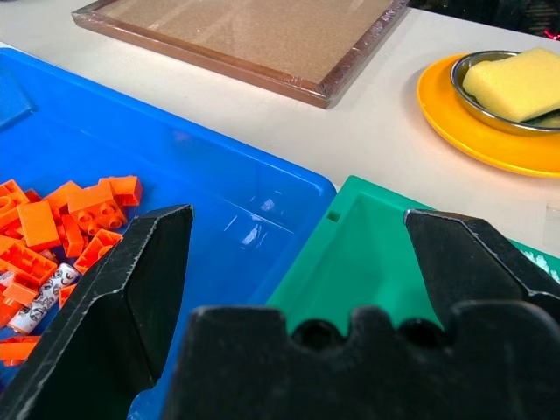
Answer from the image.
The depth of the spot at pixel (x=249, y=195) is 249mm.
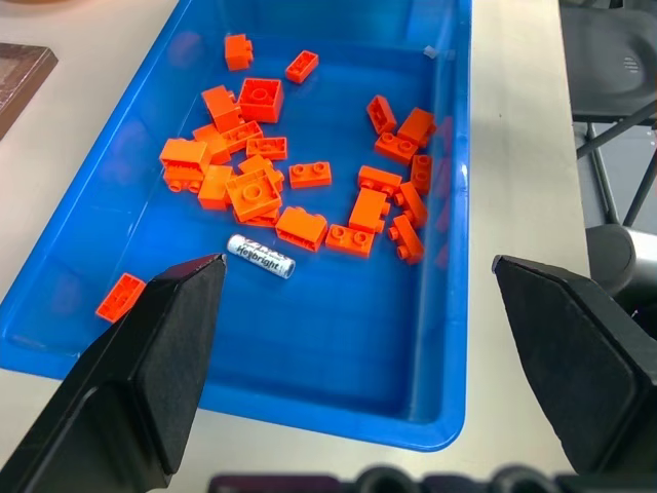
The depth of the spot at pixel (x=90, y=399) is 56mm.
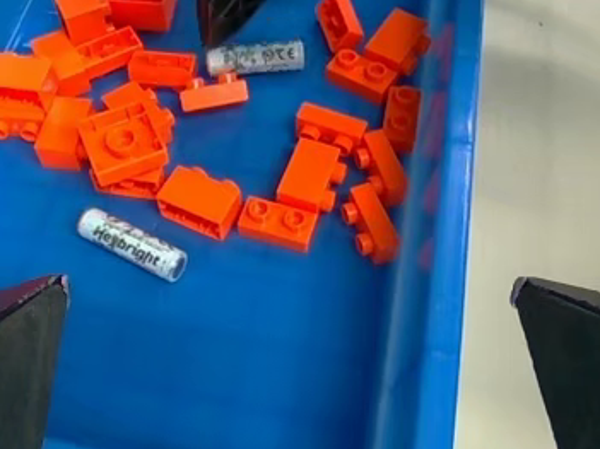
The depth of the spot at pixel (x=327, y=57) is 322mm.
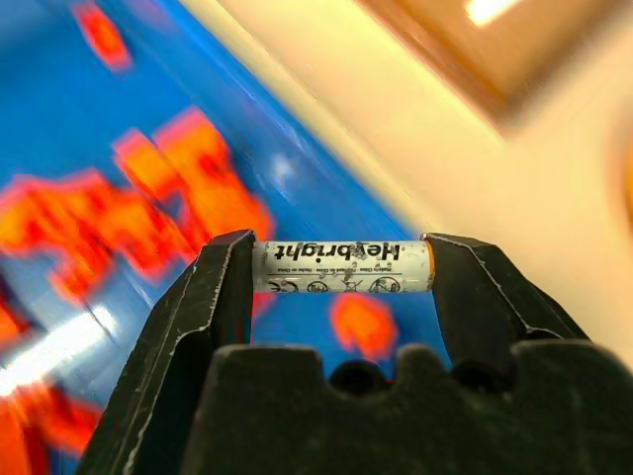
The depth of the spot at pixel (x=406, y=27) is 266mm.
